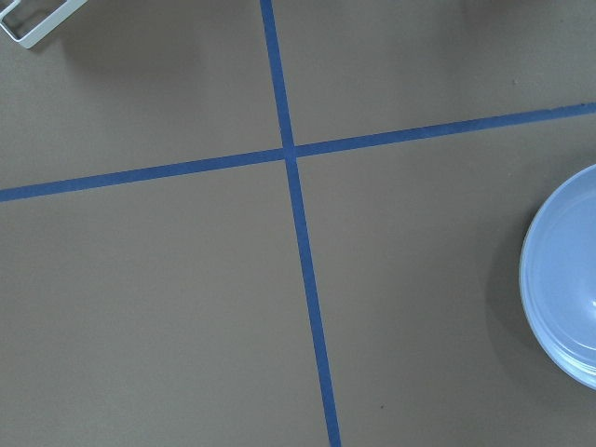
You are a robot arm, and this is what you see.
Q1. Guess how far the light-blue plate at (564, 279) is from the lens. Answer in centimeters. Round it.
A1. 38 centimetres.

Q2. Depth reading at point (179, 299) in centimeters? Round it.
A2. 37 centimetres.

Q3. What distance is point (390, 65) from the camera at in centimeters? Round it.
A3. 37 centimetres.

